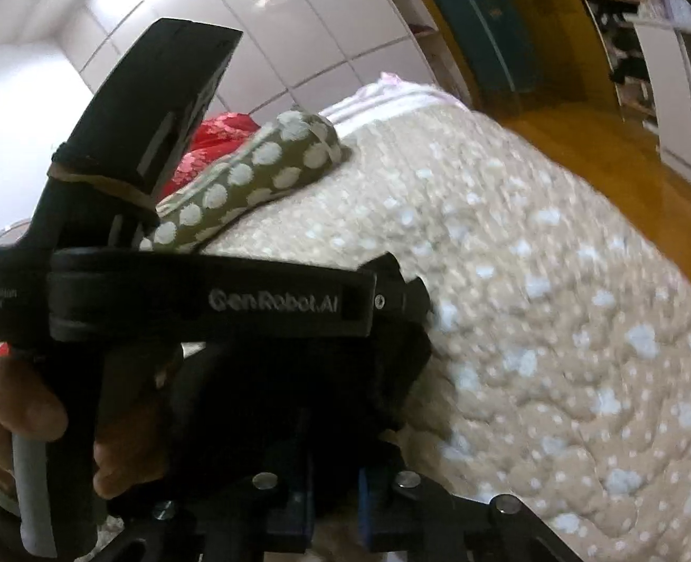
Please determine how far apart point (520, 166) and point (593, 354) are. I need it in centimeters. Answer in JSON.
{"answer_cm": 18}
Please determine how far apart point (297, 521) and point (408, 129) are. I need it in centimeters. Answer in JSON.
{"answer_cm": 51}
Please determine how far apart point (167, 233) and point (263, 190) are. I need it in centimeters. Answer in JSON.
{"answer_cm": 16}
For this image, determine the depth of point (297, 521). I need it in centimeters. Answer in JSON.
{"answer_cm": 6}
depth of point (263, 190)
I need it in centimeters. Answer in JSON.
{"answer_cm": 45}
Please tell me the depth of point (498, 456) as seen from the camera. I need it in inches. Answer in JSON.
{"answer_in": 4}
